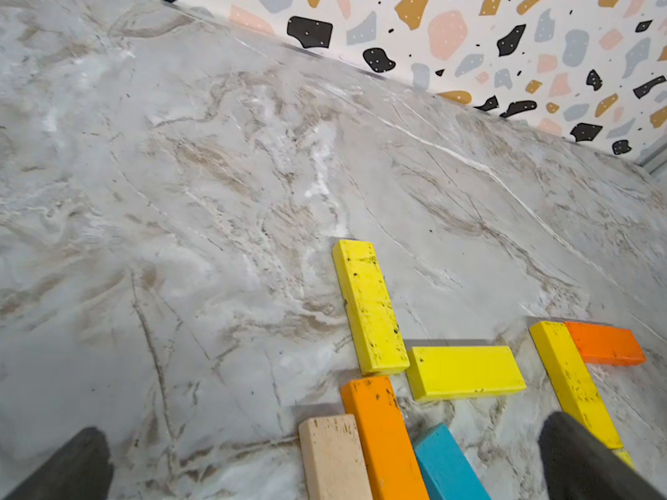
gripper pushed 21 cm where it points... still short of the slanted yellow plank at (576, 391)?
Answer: no
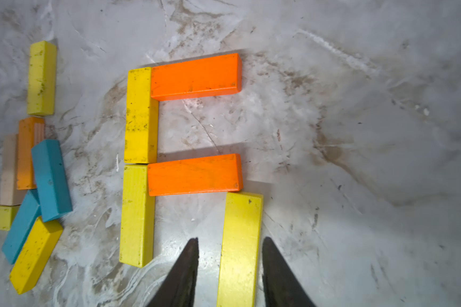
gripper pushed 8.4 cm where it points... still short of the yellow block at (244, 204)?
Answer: no
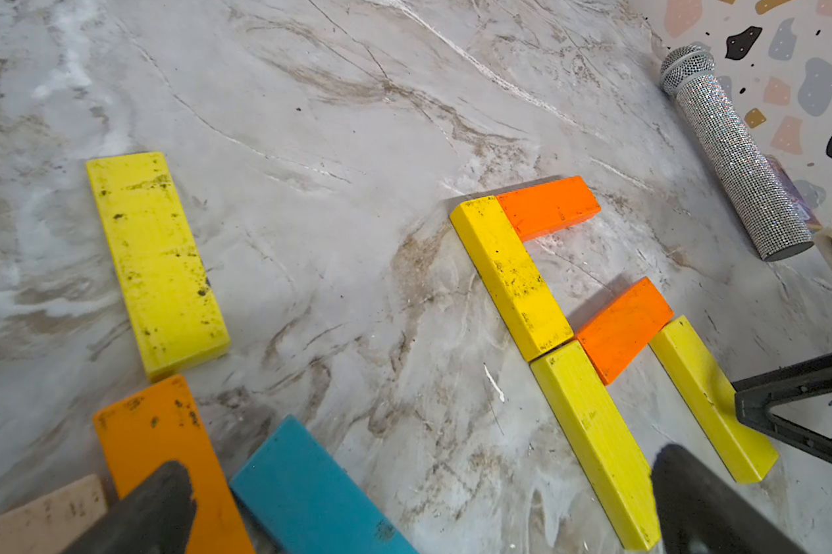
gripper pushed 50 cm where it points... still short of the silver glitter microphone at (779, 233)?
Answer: no
